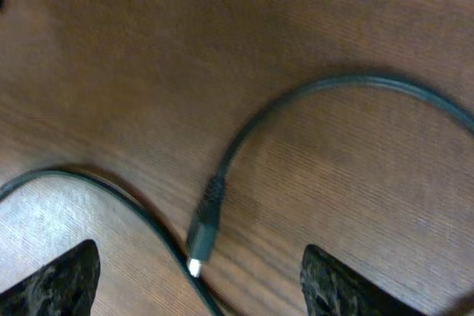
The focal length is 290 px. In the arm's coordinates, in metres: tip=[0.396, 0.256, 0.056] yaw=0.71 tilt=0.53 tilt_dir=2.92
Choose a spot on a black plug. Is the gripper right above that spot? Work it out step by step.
Black plug: pixel (203, 228)
Spot straight below the gripper: (241, 219)
Gap right in the image ≈ -0.016 m
Gap up in the image ≈ -0.002 m
Image right, in the arm's axes = (cos(yaw), sin(yaw)) = (cos(0.71), sin(0.71)) = (0.758, 0.652)
Image up, in the arm's axes = (-sin(yaw), cos(yaw)) = (-0.652, 0.758)
Move = gap right · image right + gap up · image up = -0.016 · (0.758, 0.652) + (-0.002) · (-0.652, 0.758) = (-0.011, -0.012) m
Target = tip + move = (0.396, 0.256) + (-0.011, -0.012) = (0.385, 0.244) m
Distance to move = √((-0.011)² + (-0.012)²) = 0.016 m
Lined up (within 0.02 m)? 0.016 < 0.02, so yes
